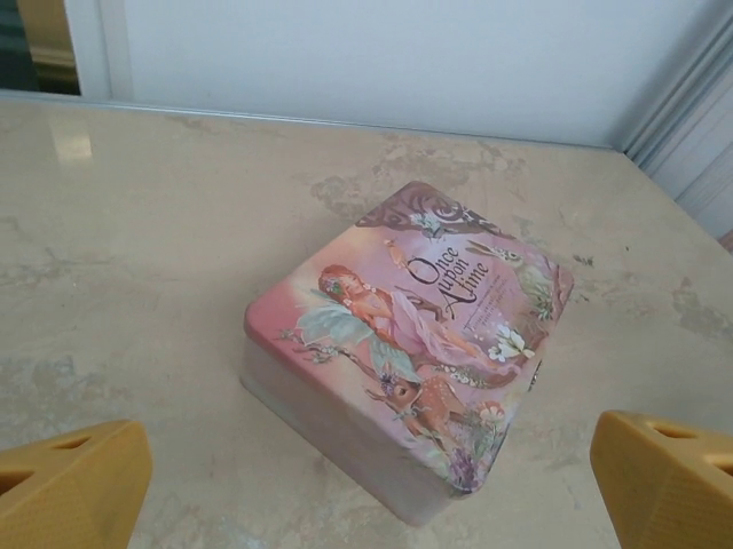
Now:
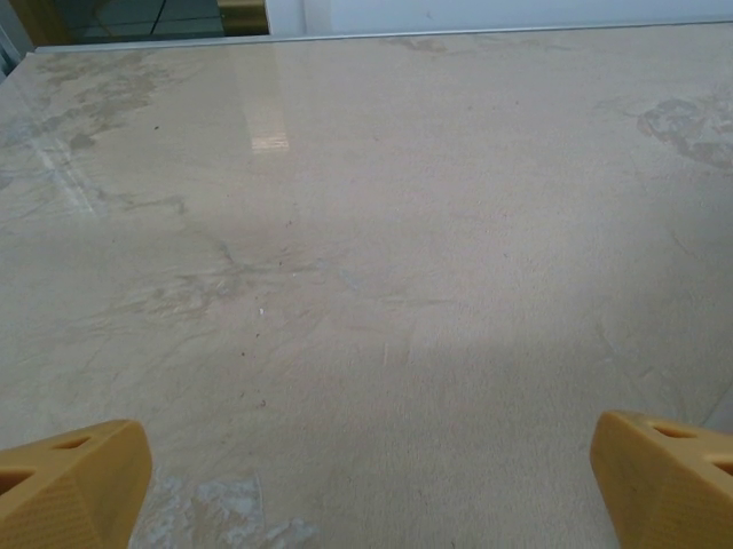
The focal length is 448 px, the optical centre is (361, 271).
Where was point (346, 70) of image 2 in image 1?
[138, 137]
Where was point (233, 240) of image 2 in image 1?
[55, 246]
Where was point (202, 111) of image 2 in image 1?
[26, 157]
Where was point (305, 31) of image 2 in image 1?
[110, 95]
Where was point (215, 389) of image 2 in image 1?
[47, 323]
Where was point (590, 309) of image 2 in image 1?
[255, 283]
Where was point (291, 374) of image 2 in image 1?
[92, 315]
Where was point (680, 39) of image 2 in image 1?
[352, 138]
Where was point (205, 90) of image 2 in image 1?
[27, 141]
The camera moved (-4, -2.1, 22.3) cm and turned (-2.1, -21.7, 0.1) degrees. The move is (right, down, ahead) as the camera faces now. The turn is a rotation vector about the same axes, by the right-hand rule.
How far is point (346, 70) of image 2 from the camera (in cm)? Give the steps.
In image 1: (138, 137)
Lens distortion: small
Corrected for the turn = (138, 137) rotated by (2.1, 21.7, -0.1) degrees = (322, 134)
Shift in y = 134 - 70 = 64 px
Pixels from centre = 134 - 271 = -137 px
Depth = (focal length * move down - pixels from centre * move ahead) / shift = (448 * (-2.1) - (-137) * 22.3) / 64 = (-940.8 - (-3055.1)) / 64 = 2114.3 / 64 = 33.0 cm
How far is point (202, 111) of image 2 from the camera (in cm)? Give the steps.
In image 1: (26, 157)
Lens distortion: small
Corrected for the turn = (26, 157) rotated by (2.1, 21.7, -0.1) degrees = (238, 161)
Shift in y = 161 - 111 = 50 px
Pixels from centre = 161 - 271 = -110 px
Depth = (focal length * move down - pixels from centre * move ahead) / shift = (448 * (-2.1) - (-110) * 22.3) / 50 = (-940.8 - (-2453)) / 50 = 1512.2 / 50 = 30.2 cm
